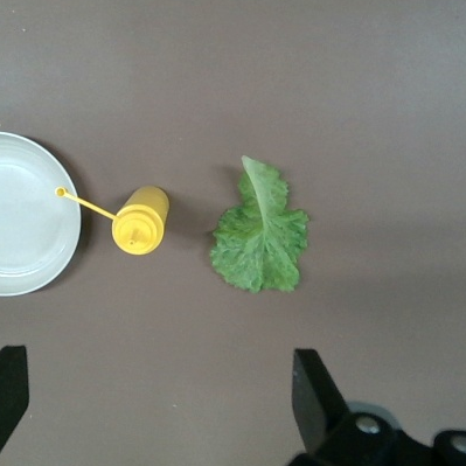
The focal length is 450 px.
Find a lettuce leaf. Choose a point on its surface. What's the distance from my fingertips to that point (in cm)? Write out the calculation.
Where the fingertips would meet: pixel (164, 359), depth: about 16.4 cm
Lettuce leaf: pixel (262, 235), depth: about 52.9 cm
Forward = object depth - fingertip depth = 52.9 - 16.4 = 36.5 cm
Right of the fingertips: about 9.0 cm
Down from the fingertips: about -1.2 cm
Total distance = sqrt(forward^2 + right^2 + down^2) = sqrt(36.5^2 + 9.0^2 + (-1.2)^2) = 37.6 cm
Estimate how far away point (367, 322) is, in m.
0.56
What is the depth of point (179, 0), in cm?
51.8
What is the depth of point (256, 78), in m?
0.53
